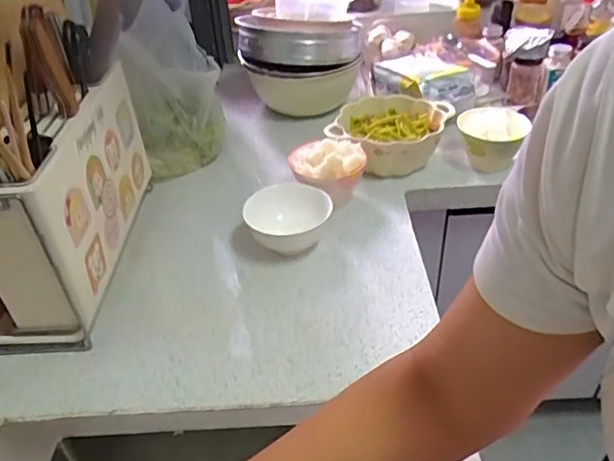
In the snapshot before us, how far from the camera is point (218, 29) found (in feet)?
3.453

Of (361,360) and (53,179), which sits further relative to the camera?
(361,360)

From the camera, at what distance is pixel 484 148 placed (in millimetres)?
909

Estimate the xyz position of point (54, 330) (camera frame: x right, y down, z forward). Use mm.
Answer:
(-310, 123, 678)

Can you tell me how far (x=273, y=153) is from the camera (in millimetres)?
1072

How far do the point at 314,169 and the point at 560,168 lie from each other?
2.011 feet

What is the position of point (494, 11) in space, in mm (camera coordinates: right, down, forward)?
(424, -495, 1249)

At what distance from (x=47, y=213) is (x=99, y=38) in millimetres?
296

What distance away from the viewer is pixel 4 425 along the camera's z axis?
609 millimetres

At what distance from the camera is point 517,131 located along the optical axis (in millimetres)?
915

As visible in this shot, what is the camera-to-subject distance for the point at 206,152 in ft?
3.376

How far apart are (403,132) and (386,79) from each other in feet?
0.813

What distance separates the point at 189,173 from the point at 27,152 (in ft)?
1.504

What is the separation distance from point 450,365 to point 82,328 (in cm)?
48.6

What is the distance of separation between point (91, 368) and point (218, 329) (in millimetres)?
159

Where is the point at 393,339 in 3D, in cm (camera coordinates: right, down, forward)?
(10.7, 13.5, 68.4)

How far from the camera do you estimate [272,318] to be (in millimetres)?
702

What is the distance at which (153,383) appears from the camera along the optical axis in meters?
0.647

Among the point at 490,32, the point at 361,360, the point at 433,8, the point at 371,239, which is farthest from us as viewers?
the point at 433,8

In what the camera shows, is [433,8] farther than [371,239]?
Yes

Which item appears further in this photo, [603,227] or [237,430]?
[237,430]

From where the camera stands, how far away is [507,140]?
91.0 centimetres

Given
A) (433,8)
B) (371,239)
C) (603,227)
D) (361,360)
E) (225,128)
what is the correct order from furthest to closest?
(433,8), (225,128), (371,239), (361,360), (603,227)
